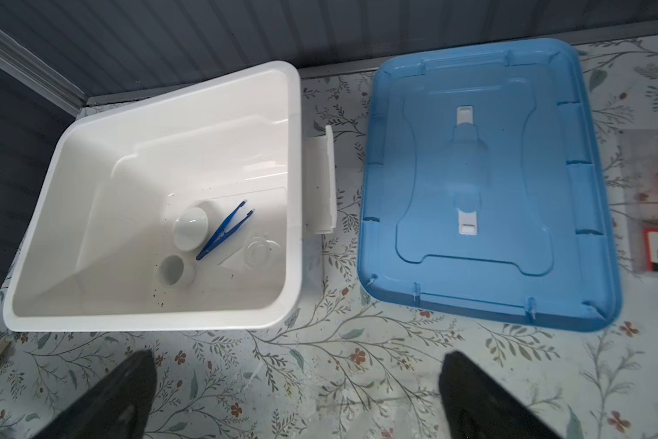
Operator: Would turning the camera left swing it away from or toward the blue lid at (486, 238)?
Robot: away from
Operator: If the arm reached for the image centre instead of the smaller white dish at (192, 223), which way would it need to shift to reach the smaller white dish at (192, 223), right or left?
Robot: left
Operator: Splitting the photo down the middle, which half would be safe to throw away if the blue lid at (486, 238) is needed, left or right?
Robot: left
